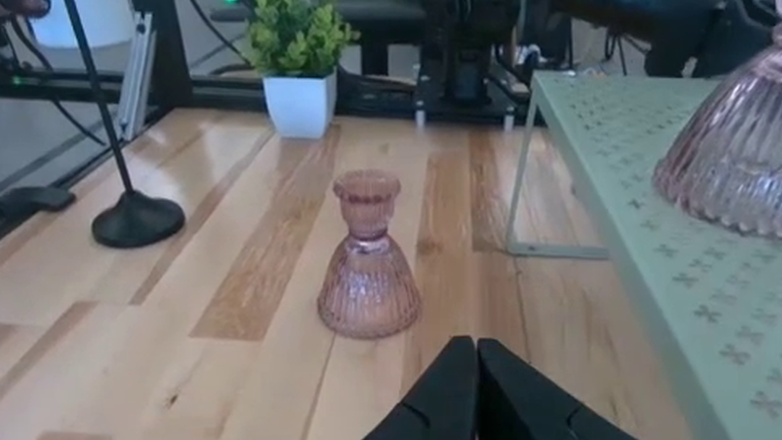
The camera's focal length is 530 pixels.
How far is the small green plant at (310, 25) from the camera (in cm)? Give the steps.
Physical span ≈ 9.9 cm
Opposite edges: (249, 25), (349, 25)
Apparent span = 349 - 249 = 100 px
Distance = focal length × physical span / apparent span = 530 × 9.9 / 100 = 52.5 cm
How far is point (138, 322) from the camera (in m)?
0.330
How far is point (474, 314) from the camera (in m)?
0.352
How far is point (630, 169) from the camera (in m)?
0.223
